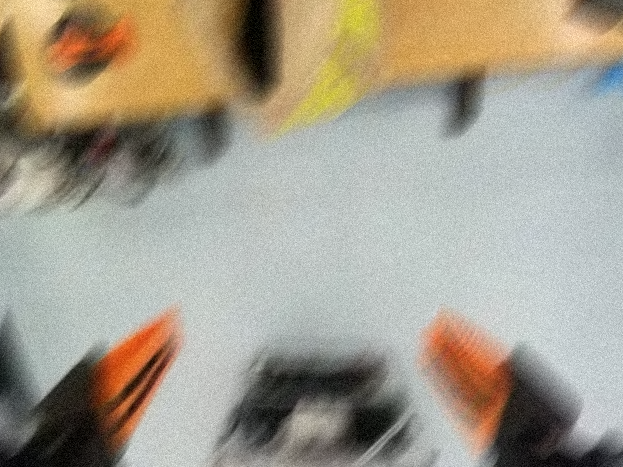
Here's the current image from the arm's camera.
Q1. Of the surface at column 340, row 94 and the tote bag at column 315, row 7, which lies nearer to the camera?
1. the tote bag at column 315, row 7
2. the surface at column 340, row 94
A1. 1

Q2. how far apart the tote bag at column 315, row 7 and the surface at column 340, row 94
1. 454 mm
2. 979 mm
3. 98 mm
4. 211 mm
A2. 4

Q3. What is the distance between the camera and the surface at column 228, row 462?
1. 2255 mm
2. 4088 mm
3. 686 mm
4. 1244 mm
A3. 3

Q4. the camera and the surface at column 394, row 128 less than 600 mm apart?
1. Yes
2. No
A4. 2

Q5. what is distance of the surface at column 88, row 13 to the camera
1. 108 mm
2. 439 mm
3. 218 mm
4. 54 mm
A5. 2

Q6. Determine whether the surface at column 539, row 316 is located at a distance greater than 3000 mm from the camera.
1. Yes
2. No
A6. 2

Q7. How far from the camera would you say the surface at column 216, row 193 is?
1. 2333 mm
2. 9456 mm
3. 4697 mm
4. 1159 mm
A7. 4

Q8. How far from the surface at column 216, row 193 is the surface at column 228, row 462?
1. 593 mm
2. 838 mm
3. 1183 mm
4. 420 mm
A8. 2

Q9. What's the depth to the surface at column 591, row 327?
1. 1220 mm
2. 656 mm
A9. 1

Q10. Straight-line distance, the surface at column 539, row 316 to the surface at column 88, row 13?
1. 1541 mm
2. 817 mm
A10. 1

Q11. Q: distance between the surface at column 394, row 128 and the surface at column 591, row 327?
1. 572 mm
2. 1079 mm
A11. 2

